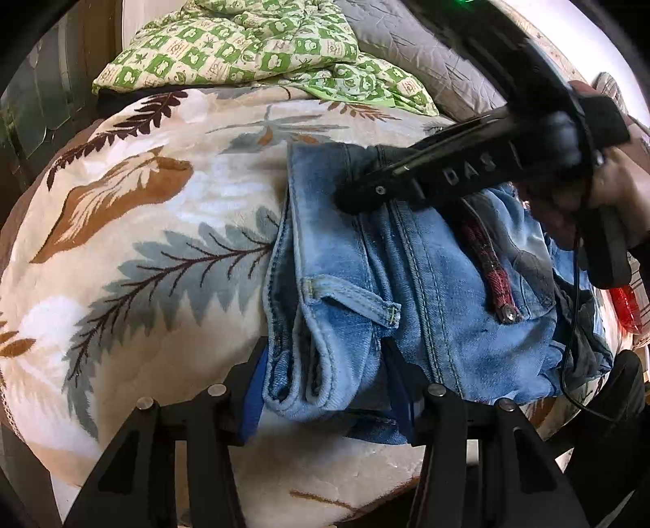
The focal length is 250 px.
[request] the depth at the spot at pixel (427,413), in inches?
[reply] Approximately 2.6 inches.
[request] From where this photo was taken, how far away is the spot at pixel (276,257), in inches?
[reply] Approximately 5.4 inches.
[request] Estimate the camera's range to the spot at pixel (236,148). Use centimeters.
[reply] Approximately 19.9 centimeters.
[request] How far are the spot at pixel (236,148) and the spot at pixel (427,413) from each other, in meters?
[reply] Approximately 0.240 meters.
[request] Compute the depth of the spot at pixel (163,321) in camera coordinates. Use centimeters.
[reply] Approximately 10.8 centimeters.
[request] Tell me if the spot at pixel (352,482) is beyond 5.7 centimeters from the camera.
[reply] Yes.
